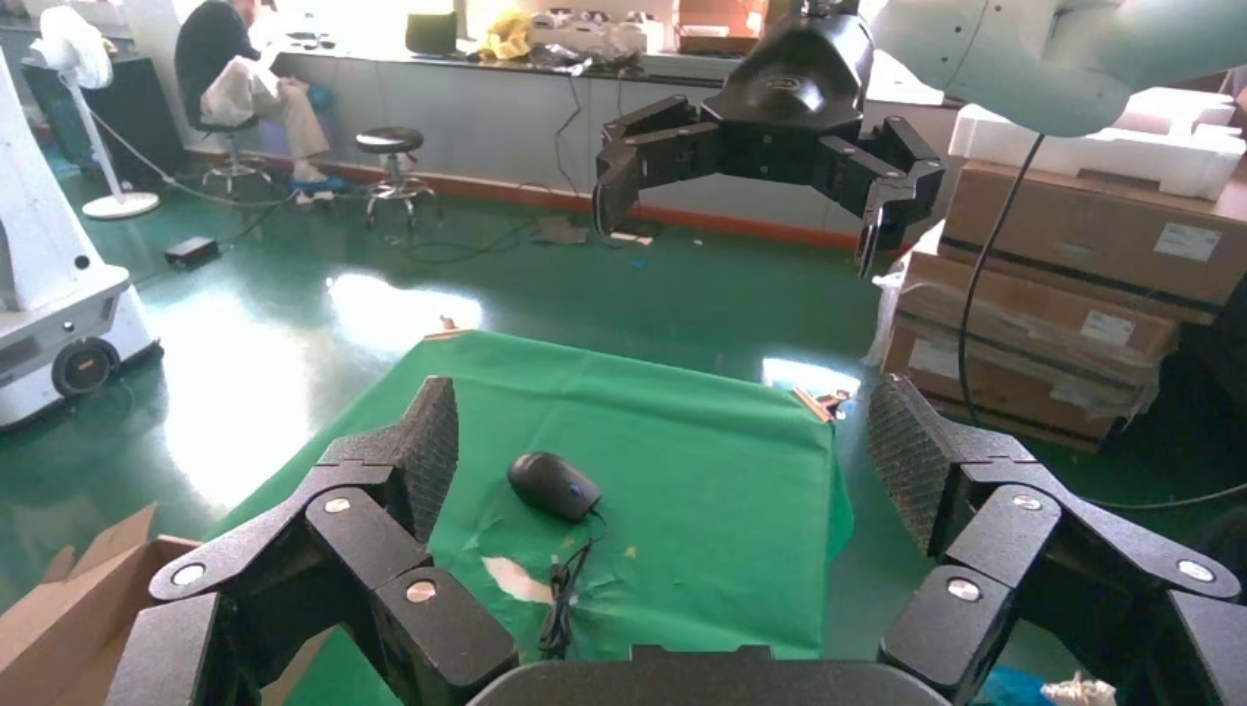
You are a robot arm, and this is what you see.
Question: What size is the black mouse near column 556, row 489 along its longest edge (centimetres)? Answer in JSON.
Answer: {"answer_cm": 9.4}

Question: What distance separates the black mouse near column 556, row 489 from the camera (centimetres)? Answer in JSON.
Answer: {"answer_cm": 65.1}

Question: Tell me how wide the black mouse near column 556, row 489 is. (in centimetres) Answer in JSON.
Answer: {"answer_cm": 5.7}

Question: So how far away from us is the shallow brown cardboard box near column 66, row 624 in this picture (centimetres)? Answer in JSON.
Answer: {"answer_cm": 49.0}

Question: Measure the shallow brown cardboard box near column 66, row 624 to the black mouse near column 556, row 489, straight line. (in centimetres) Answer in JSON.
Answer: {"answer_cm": 40.2}

